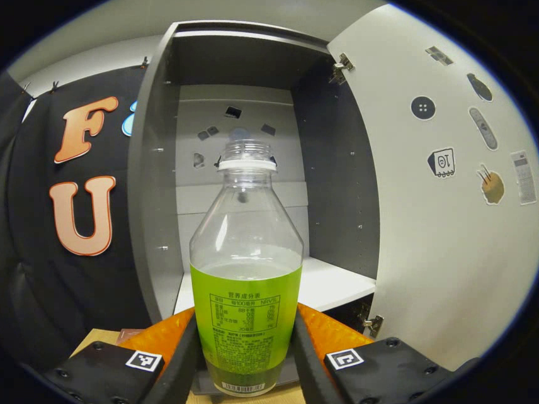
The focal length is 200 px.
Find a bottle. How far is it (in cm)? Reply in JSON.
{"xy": [245, 282], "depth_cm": 8.4}
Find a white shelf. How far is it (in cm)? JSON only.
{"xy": [327, 284], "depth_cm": 33.6}
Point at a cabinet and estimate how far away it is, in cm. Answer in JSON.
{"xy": [150, 194], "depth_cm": 25.2}
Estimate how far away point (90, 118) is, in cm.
57.0
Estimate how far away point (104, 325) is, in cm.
59.4
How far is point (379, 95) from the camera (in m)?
0.223
